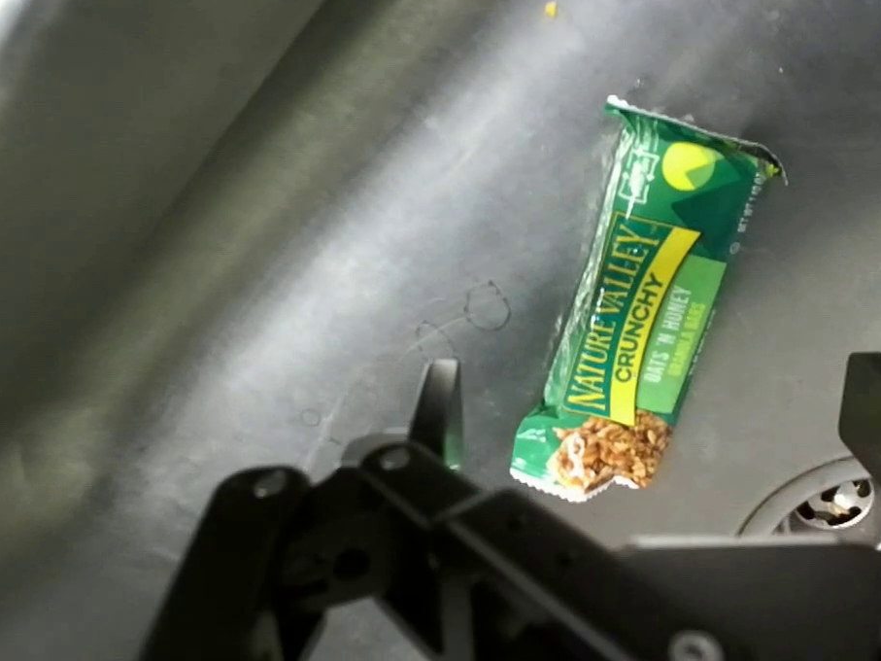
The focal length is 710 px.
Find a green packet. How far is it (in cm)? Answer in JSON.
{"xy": [691, 173], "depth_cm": 19.3}
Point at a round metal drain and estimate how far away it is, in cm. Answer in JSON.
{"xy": [829, 502], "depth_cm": 25.6}
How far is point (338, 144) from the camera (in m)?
0.214
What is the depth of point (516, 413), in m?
0.248
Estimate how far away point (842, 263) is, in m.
0.222
